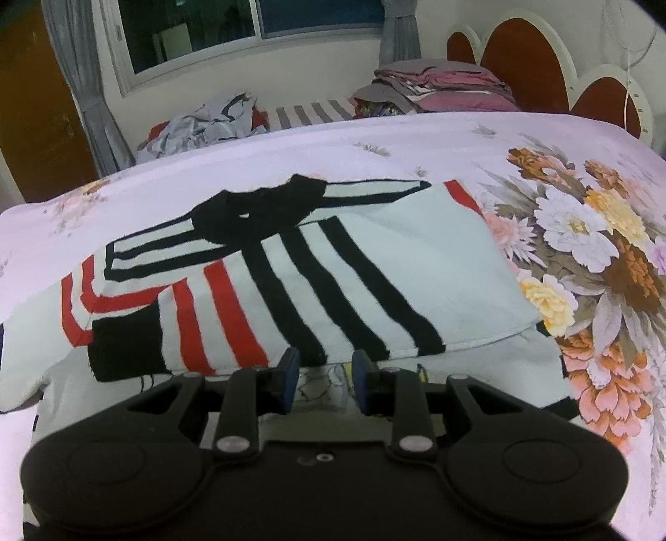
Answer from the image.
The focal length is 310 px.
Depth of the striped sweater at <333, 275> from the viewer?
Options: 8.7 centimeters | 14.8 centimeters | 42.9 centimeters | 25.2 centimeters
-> 25.2 centimeters
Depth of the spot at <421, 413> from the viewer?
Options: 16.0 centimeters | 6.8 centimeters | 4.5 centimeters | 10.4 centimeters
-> 6.8 centimeters
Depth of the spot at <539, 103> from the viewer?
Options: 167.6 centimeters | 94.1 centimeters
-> 94.1 centimeters
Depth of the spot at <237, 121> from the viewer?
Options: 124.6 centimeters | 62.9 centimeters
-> 124.6 centimeters
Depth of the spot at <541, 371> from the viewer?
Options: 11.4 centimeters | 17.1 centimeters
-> 17.1 centimeters
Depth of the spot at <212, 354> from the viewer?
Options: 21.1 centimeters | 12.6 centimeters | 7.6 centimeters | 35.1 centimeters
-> 21.1 centimeters
